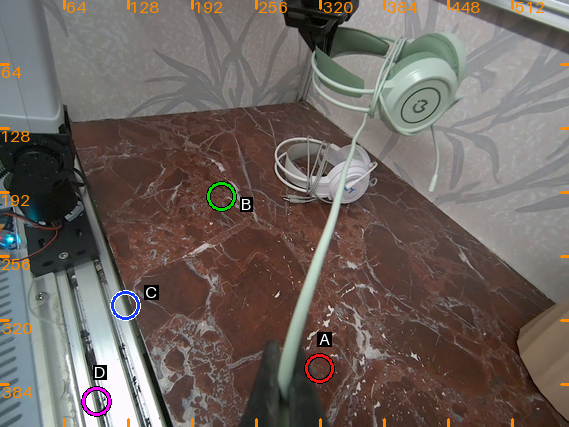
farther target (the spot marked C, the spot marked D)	The spot marked C
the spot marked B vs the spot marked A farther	The spot marked B
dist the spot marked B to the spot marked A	32.3 cm
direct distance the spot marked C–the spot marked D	10.0 cm
